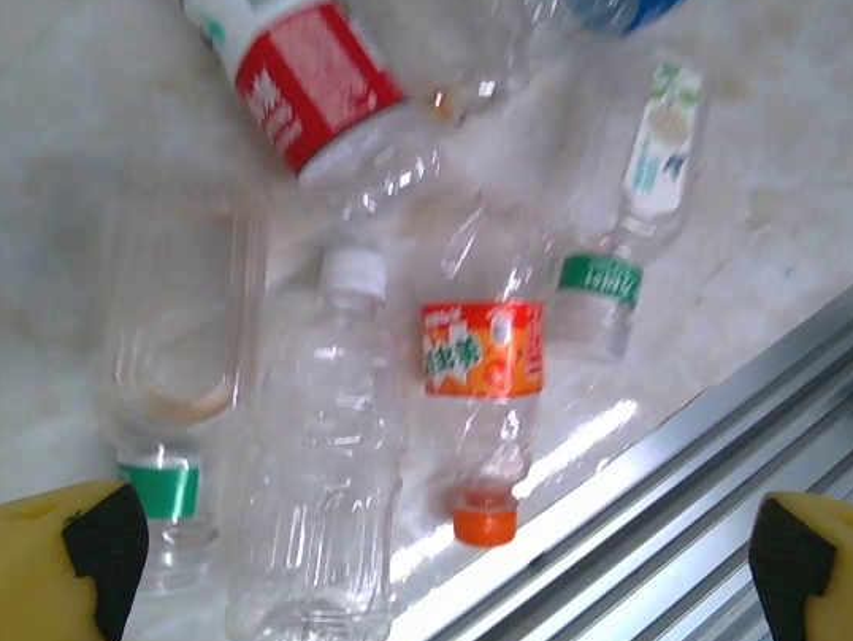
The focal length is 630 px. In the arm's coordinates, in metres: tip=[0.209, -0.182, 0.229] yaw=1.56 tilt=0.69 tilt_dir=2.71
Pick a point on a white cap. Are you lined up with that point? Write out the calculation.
White cap: pixel (354, 275)
Going straight down, the gripper lands at: (311, 438)
Error right in the picture ≈ 0.016 m
Error up in the picture ≈ 0.069 m
Picture right, in the arm's axes = (cos(yaw), sin(yaw)) = (cos(1.56), sin(1.56)) = (0.011, 1.000)
Picture up, in the arm's axes = (-sin(yaw), cos(yaw)) = (-1.000, 0.011)
Move = error right * picture right + error up * picture up = 0.016 * (0.011, 1.000) + 0.069 * (-1.000, 0.011) = (-0.069, 0.017) m
Target = tip + move = (0.209, -0.182) + (-0.069, 0.017) = (0.140, -0.165) m
Length of the move = sqrt((-0.069)^2 + 0.017^2) = 0.071 m
Lined up (within 0.02 m)? 0.071 >= 0.02, so no
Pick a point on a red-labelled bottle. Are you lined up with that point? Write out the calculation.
Red-labelled bottle: pixel (302, 69)
Going straight down, the gripper lands at: (311, 438)
Error right in the picture ≈ -0.013 m
Error up in the picture ≈ 0.147 m
Picture right, in the arm's axes = (cos(yaw), sin(yaw)) = (cos(1.56), sin(1.56)) = (0.011, 1.000)
Picture up, in the arm's axes = (-sin(yaw), cos(yaw)) = (-1.000, 0.011)
Move = error right * picture right + error up * picture up = -0.013 * (0.011, 1.000) + 0.147 * (-1.000, 0.011) = (-0.147, -0.011) m
Target = tip + move = (0.209, -0.182) + (-0.147, -0.011) = (0.062, -0.193) m
Length of the move = sqrt((-0.147)^2 + (-0.011)^2) = 0.147 m
Lined up (within 0.02 m)? 0.147 >= 0.02, so no
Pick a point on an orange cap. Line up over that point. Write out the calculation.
Orange cap: pixel (485, 519)
Going straight down, the gripper lands at: (311, 438)
Error right in the picture ≈ 0.080 m
Error up in the picture ≈ -0.038 m
Picture right, in the arm's axes = (cos(yaw), sin(yaw)) = (cos(1.56), sin(1.56)) = (0.011, 1.000)
Picture up, in the arm's axes = (-sin(yaw), cos(yaw)) = (-1.000, 0.011)
Move = error right * picture right + error up * picture up = 0.080 * (0.011, 1.000) + (-0.038) * (-1.000, 0.011) = (0.039, 0.080) m
Target = tip + move = (0.209, -0.182) + (0.039, 0.080) = (0.248, -0.102) m
Length of the move = sqrt(0.039^2 + 0.080^2) = 0.089 m
Lined up before the move (within 0.02 m)? 0.089 >= 0.02, so no
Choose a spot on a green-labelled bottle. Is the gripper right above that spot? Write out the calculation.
Green-labelled bottle: pixel (631, 203)
Going straight down, the gripper lands at: (311, 438)
Error right in the picture ≈ 0.142 m
Error up in the picture ≈ 0.107 m
Picture right, in the arm's axes = (cos(yaw), sin(yaw)) = (cos(1.56), sin(1.56)) = (0.011, 1.000)
Picture up, in the arm's axes = (-sin(yaw), cos(yaw)) = (-1.000, 0.011)
Move = error right * picture right + error up * picture up = 0.142 * (0.011, 1.000) + 0.107 * (-1.000, 0.011) = (-0.105, 0.143) m
Target = tip + move = (0.209, -0.182) + (-0.105, 0.143) = (0.104, -0.039) m
Length of the move = sqrt((-0.105)^2 + 0.143^2) = 0.177 m
Lined up (within 0.02 m)? 0.177 >= 0.02, so no
